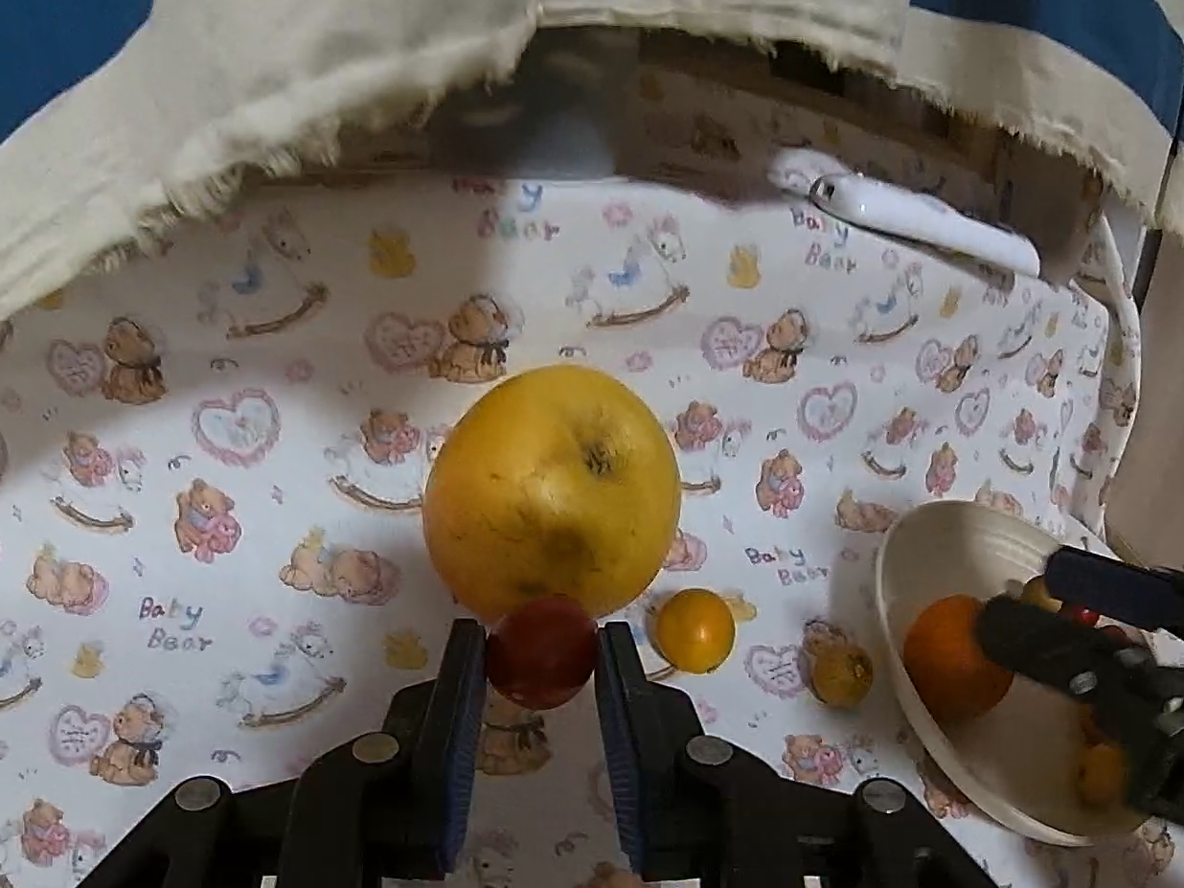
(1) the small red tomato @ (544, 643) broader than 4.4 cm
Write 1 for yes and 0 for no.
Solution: 0
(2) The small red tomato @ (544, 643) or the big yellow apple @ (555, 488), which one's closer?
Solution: small red tomato
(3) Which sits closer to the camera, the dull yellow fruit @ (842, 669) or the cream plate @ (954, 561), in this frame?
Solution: dull yellow fruit
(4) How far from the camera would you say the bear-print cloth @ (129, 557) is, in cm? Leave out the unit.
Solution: 20.8
